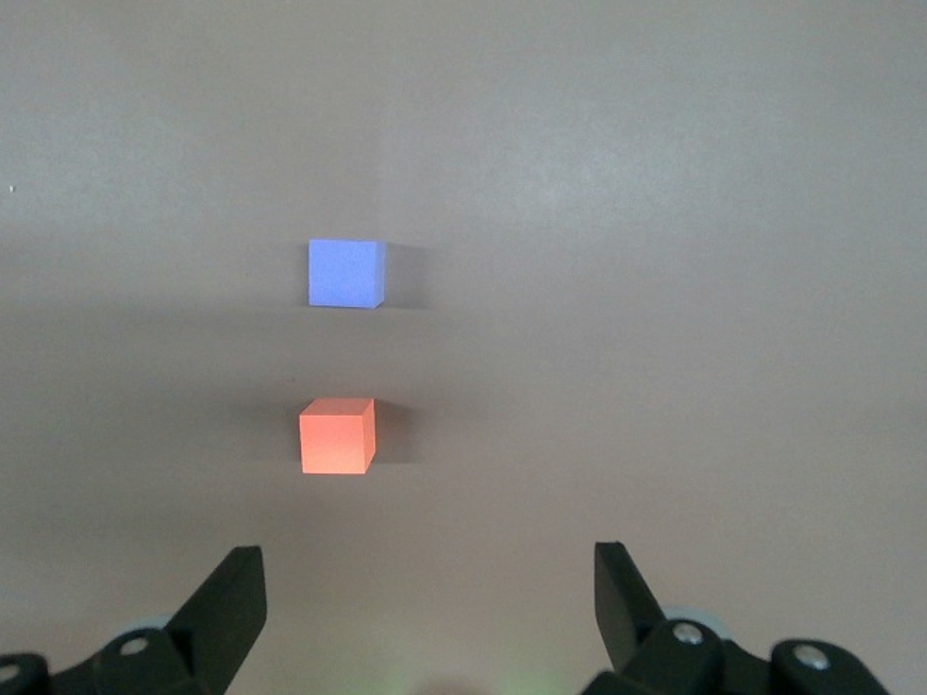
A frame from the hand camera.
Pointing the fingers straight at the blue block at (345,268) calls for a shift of 10cm to the left and 9cm up.
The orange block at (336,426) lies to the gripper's left.
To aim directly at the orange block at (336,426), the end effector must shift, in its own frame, down.
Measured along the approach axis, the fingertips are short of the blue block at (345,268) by 35cm.
